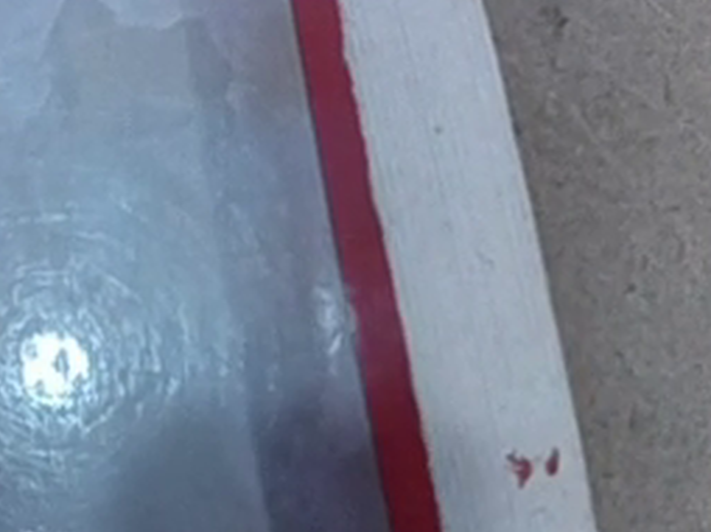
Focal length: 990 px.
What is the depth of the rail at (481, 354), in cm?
10.5
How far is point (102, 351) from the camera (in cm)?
10.3
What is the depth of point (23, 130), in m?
0.104
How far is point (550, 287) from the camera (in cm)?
11.1
